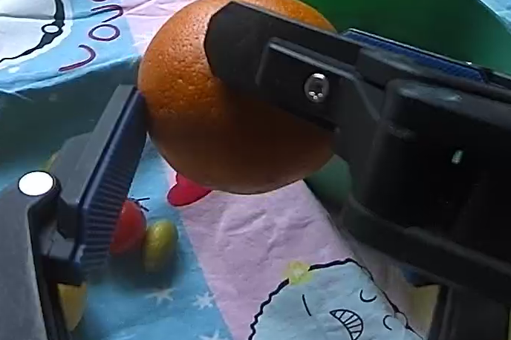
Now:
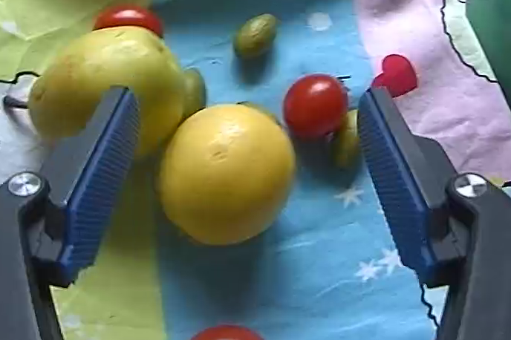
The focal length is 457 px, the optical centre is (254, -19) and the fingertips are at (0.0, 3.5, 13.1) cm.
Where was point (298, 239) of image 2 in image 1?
[118, 334]
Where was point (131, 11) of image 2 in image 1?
out of view
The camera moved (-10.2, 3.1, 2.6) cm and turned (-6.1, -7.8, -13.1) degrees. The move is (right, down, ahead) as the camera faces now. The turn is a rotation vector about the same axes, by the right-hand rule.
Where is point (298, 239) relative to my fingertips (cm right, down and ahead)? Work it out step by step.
Match in image 1: (118, 334)
Lens distortion: too large to triangulate
Depth by eye ≈ 18.0 cm
Right of the camera ≈ 2.0 cm
Down from the camera ≈ 11.5 cm
From the fingertips = (right, down, depth) − fingertips = (2.0, 11.5, 18.0) − (0.0, 3.5, 13.1) = (2.0, 8.0, 4.9) cm
Is that point where the fingertips would close? no
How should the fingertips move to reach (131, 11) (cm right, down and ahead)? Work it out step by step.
Match in image 1: out of view, so can't triangulate
Depth by eye ≈ 21.1 cm
Right of the camera = (x − centre x) × depth ÷ focal length = (131 − 254) × 21.1 ÷ 457 = -5.7 cm
Down from the camera = (y − centre y) × depth ÷ focal length = (11 − (-19)) × 21.1 ÷ 457 = 1.4 cm
From the fingertips = (right, down, depth) − fingertips = (-5.7, 1.4, 21.1) − (0.0, 3.5, 13.1) = (-5.7, -2.1, 8.0) cm
Is that point where the fingertips would close? no
